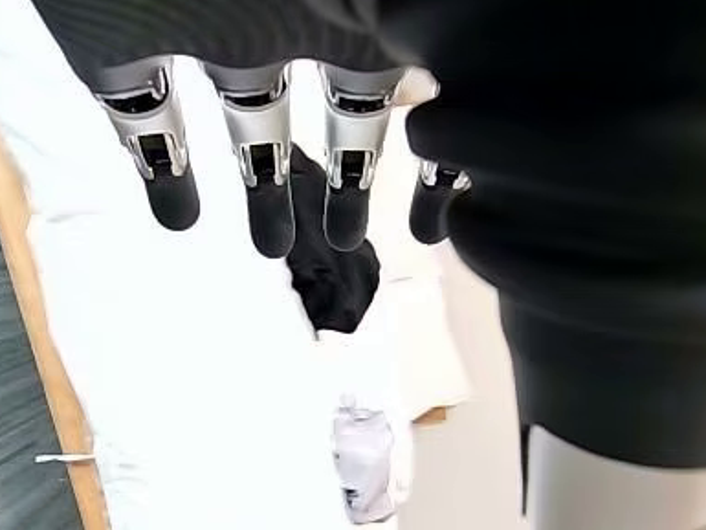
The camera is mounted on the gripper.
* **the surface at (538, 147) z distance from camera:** 6.1 cm.
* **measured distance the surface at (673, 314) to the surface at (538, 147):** 2.2 cm.
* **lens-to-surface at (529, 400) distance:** 8.0 cm.
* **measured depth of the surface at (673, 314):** 6.1 cm.
